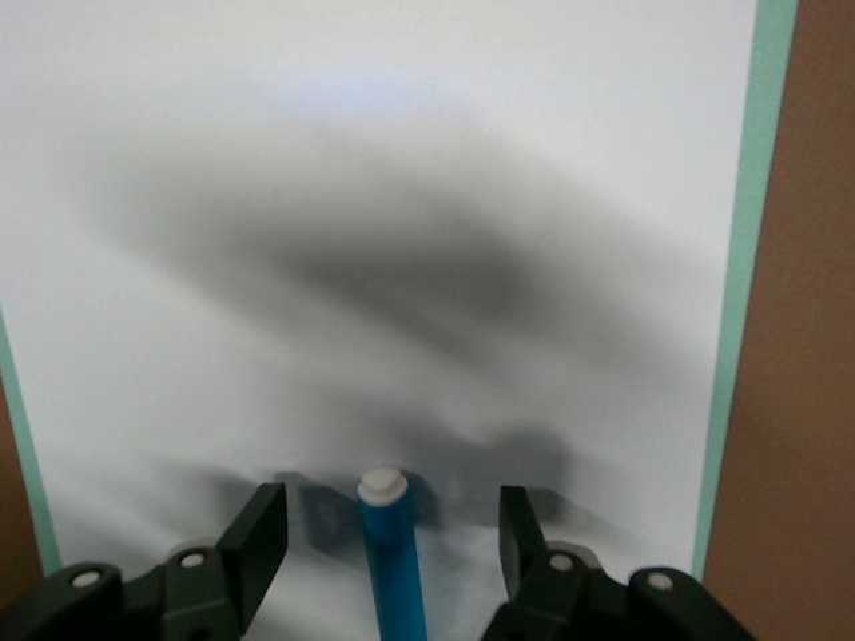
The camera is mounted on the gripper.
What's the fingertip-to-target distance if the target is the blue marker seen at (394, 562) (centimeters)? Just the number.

1.6

